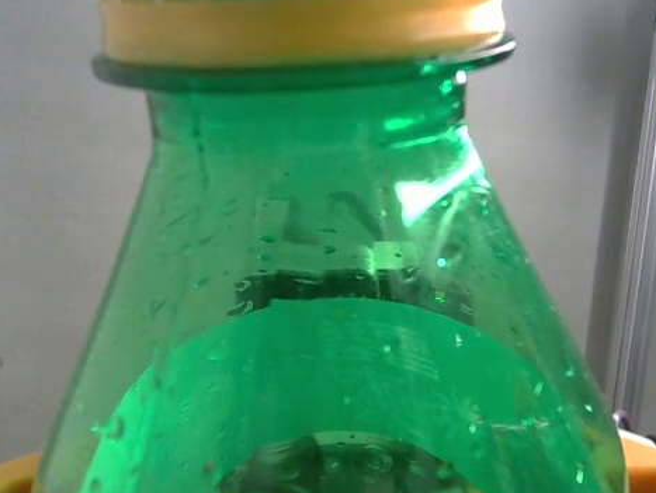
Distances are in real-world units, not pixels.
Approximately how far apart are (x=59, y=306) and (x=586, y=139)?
2.350ft

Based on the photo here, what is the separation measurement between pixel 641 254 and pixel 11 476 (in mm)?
808

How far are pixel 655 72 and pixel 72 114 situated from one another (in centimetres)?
74.5

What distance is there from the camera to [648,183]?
2.376 feet

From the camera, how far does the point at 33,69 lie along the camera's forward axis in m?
0.652

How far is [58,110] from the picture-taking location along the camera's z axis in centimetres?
66.1

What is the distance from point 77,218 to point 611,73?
71.2cm

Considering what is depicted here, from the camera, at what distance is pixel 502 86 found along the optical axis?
711mm

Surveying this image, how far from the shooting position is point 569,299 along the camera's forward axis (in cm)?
76.3

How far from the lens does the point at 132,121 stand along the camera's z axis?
671mm

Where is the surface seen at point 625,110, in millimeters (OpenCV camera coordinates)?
(399, -182, 731)

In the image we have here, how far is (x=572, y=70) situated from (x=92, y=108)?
0.612 metres

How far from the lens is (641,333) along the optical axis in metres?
0.752

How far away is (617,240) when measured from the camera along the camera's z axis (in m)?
0.757

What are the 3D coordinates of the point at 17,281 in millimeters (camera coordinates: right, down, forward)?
(-384, 43, 682)

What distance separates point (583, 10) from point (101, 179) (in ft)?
2.130

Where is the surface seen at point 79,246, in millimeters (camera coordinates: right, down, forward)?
(-309, 0, 685)

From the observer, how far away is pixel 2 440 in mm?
696
